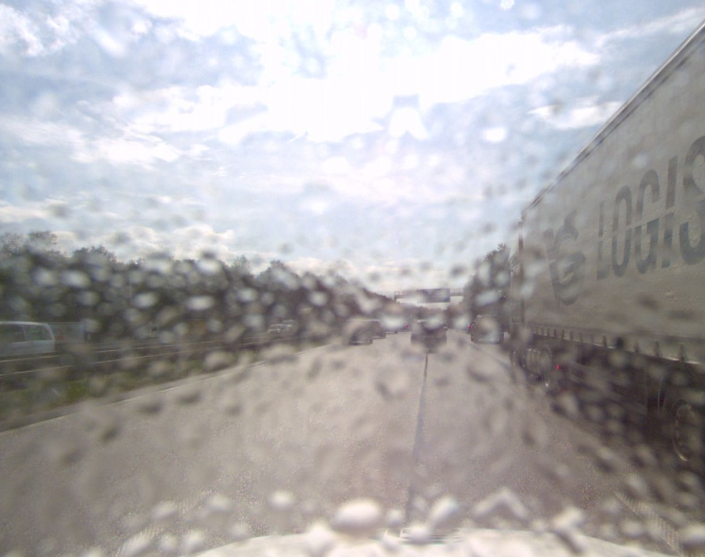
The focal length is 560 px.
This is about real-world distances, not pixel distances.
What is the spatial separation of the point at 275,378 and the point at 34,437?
7.92 metres

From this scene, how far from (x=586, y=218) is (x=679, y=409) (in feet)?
11.2

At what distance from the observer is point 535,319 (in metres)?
11.4

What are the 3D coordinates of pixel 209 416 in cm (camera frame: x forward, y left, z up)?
(903, 221, -219)

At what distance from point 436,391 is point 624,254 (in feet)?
20.2

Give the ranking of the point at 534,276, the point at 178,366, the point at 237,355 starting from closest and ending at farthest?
the point at 534,276, the point at 178,366, the point at 237,355

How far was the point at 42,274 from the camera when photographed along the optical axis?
8509 cm

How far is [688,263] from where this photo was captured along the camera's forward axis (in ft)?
15.2

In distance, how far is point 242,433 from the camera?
7.84m

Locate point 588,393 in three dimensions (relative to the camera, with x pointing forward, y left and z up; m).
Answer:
(9.63, -4.33, -2.06)

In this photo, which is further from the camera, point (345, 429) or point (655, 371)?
point (345, 429)

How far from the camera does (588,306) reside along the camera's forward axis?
7606 millimetres

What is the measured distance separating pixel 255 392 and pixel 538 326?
6227 millimetres

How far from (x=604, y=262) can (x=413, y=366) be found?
12082 millimetres

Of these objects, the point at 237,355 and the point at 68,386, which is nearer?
the point at 68,386

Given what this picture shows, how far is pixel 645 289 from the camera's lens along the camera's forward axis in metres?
5.57

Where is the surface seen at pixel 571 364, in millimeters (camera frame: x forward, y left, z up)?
(9639, -3997, -1534)

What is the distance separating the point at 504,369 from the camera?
1643 centimetres

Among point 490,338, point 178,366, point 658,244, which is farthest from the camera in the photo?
point 490,338

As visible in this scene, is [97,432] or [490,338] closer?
[97,432]

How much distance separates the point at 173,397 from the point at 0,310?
5118 cm

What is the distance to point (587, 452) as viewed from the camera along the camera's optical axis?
5959 millimetres

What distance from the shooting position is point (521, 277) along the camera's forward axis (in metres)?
13.1
